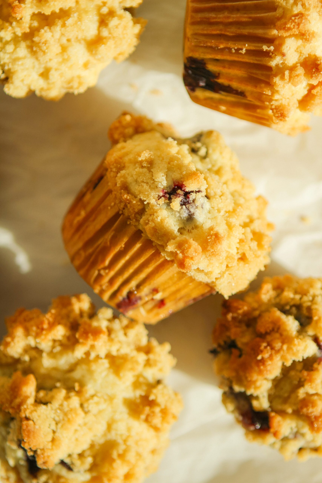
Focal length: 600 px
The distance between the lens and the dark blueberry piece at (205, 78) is 9.0 inches.
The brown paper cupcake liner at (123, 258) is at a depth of 8.5 inches.
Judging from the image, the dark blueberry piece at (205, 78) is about 1.0 inches long.
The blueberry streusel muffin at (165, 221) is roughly 2.9 inches across.
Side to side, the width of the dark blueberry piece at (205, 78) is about 0.4 inches.
